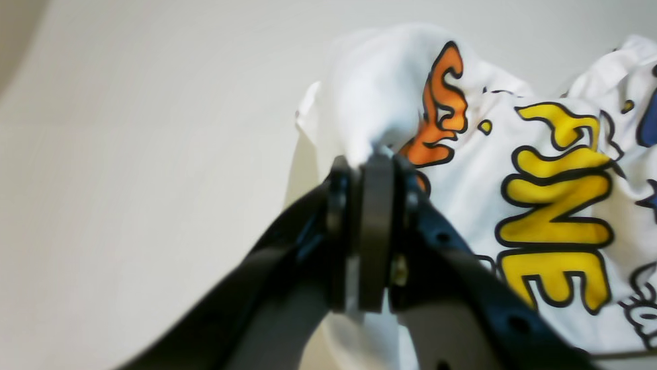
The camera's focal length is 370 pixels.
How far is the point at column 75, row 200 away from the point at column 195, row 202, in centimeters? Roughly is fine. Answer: 7 cm
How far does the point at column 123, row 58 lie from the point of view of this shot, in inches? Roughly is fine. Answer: 11 in
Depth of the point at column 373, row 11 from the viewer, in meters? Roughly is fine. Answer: 0.34 m
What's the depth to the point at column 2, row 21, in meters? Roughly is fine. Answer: 0.30 m
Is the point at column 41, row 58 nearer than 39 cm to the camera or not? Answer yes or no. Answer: Yes
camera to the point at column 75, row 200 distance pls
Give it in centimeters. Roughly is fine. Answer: 23 cm
